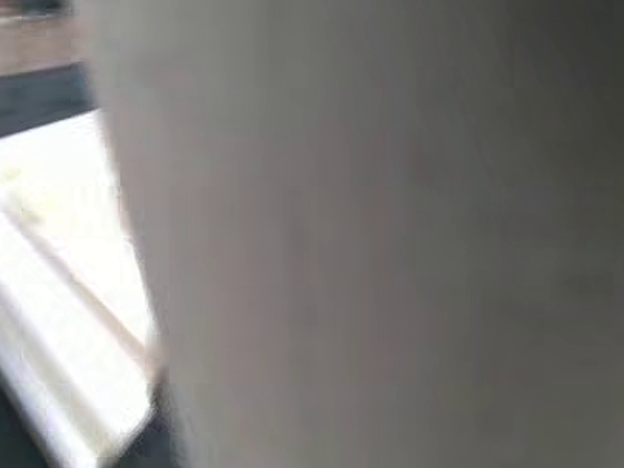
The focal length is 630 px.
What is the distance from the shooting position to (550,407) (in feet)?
0.173

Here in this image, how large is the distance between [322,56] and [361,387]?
0.098ft

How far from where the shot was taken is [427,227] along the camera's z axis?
5.0cm

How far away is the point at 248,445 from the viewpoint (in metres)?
0.066

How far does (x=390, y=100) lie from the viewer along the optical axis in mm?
47

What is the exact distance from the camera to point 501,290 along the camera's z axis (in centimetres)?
5.0

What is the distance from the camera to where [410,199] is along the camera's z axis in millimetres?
49

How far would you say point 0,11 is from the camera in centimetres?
93.2

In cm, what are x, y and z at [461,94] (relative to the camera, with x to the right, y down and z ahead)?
(1.1, -1.0, 4.6)

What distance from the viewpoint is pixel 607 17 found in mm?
43

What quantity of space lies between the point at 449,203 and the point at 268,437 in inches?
1.25

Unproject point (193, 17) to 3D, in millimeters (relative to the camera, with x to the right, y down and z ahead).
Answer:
(-9, -17, 50)

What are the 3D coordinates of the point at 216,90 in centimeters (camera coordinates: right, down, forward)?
(-0.8, -1.2, 5.1)

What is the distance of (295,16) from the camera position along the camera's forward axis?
48mm

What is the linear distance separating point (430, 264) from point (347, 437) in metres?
0.021
